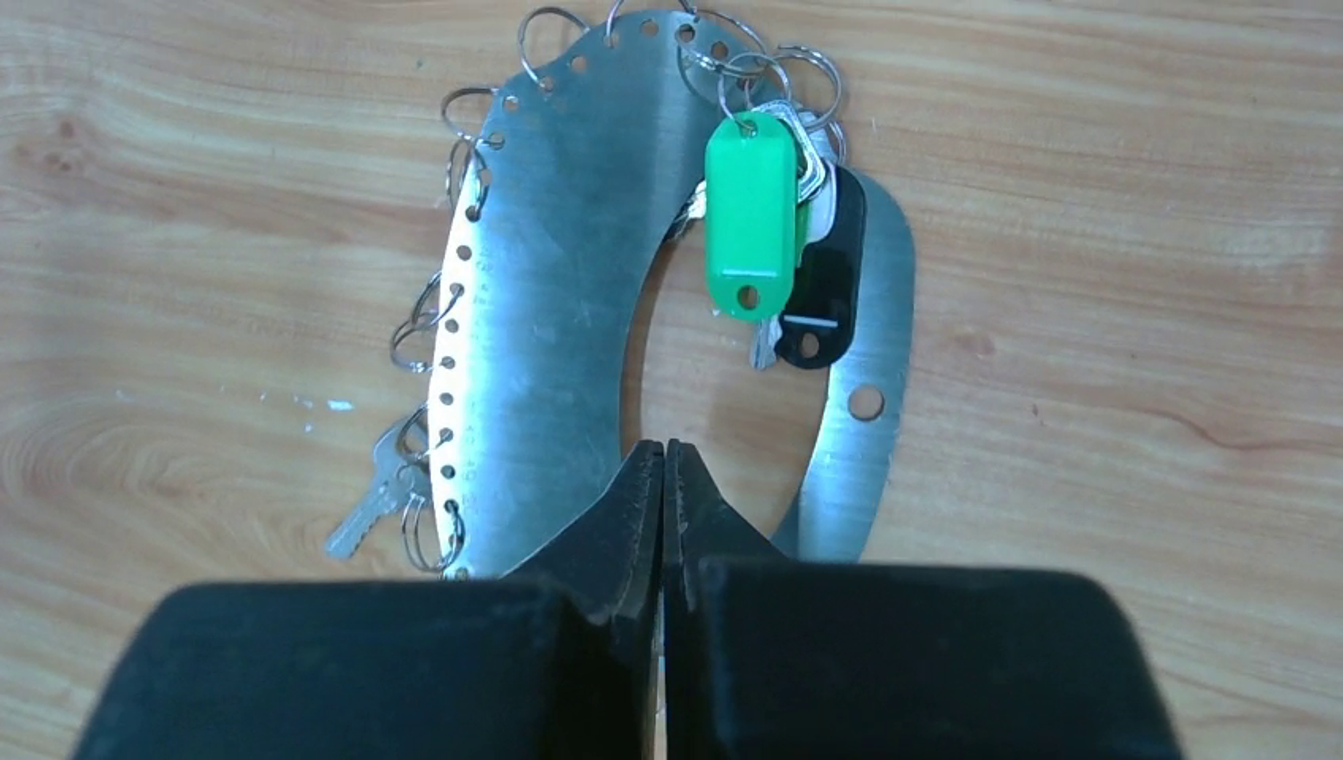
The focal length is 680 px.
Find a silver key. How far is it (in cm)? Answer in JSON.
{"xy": [398, 478], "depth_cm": 19.8}
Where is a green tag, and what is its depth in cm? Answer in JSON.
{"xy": [753, 149], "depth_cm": 15.4}
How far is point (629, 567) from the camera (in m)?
0.080
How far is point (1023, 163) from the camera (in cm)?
15.8
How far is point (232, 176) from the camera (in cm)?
20.1
